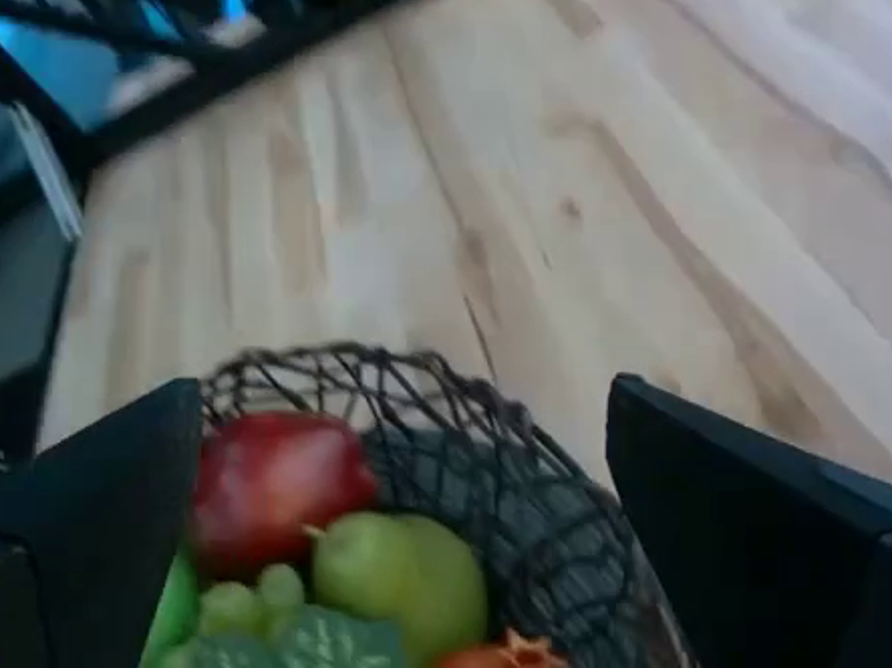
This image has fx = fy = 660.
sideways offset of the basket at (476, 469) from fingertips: right: 4.8 centimeters
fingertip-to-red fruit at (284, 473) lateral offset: left: 4.2 centimeters
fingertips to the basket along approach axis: 18.1 centimeters
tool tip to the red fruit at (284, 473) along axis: 14.0 centimeters
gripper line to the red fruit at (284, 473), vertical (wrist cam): down: 10.8 centimeters
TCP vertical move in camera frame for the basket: down
